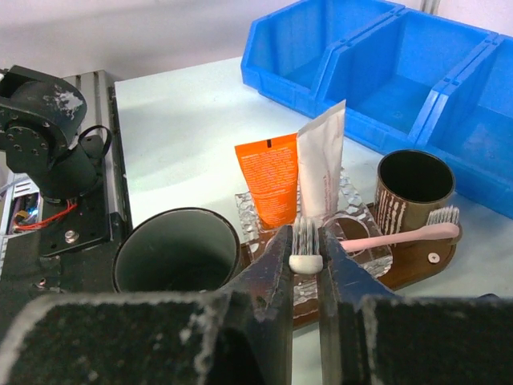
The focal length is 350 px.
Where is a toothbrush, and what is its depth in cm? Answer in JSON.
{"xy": [420, 234], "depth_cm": 21.2}
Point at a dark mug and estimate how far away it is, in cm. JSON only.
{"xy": [415, 178], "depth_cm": 32.9}
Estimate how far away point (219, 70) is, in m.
0.634
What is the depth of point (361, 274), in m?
0.092
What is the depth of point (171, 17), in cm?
63.0
